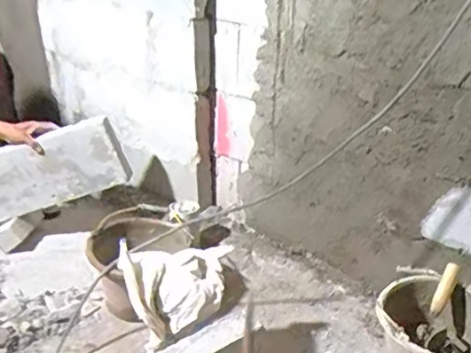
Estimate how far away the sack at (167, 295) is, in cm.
115.4
